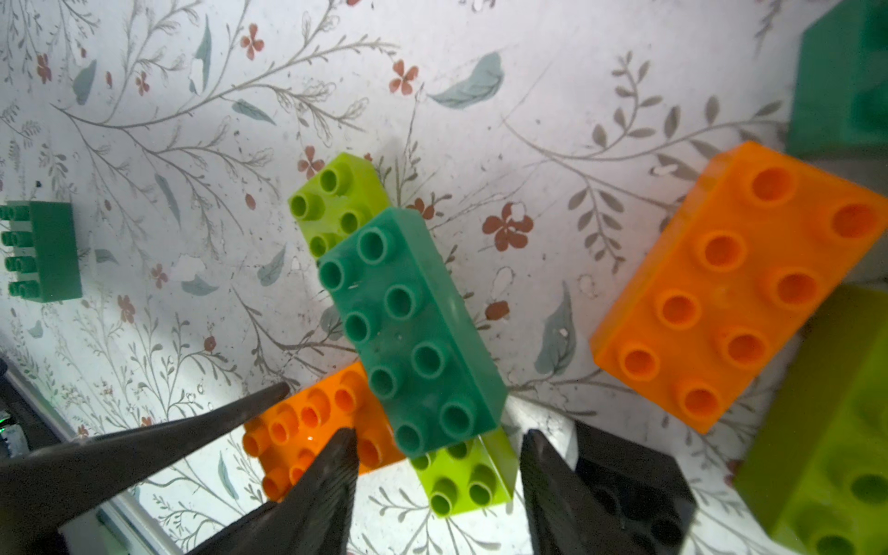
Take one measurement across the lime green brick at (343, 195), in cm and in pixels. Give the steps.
Real span ≈ 3.4 cm
Endpoints: (299, 228), (375, 172)
Span in pixels = √((375 − 299)² + (228 − 172)²) = 94 px
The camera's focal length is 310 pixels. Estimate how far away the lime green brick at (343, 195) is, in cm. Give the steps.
Depth = focal length × real span / span in pixels = 310 × 3.4 / 94 = 11.2 cm
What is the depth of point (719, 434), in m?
0.098
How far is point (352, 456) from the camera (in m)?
0.092
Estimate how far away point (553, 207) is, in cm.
10.8
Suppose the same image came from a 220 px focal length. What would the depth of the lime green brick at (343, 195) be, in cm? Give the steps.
Depth = focal length × real span / span in pixels = 220 × 3.4 / 94 = 8.0 cm
